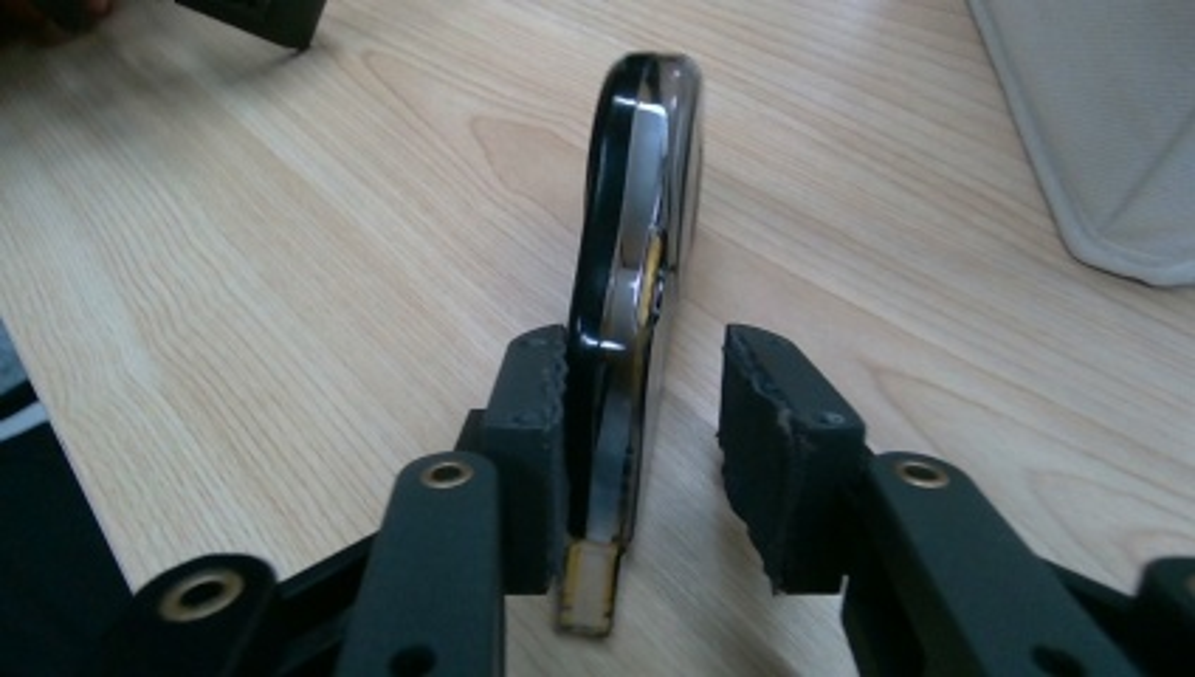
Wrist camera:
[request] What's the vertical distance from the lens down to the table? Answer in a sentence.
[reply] The camera is at 111mm.
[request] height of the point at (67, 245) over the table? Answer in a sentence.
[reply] It's 0mm up.
